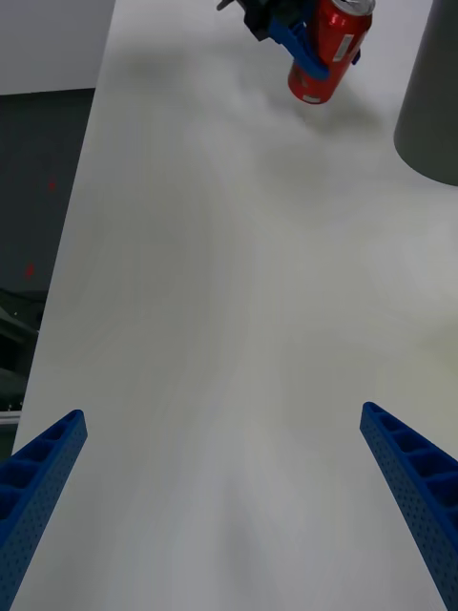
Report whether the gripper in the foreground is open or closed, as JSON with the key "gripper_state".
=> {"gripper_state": "open"}
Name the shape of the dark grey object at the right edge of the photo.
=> Roughly cylindrical
What is the depth value of the can at x=327, y=48? Answer in centimeters.
=> From where the picture was taken, the can at x=327, y=48 is about 39.1 centimetres away.
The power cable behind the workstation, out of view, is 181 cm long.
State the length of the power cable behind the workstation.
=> 181 cm
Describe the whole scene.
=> A pale, smooth work surface fills most of the view, with two blue gripper fingers reaching in from the lower corners. Near the top, a red can is tilted against a blue and black gripper-like device, and a dark grey cylindrical object stands at the right edge. A darker floor area is visible past the left edge of the surface.
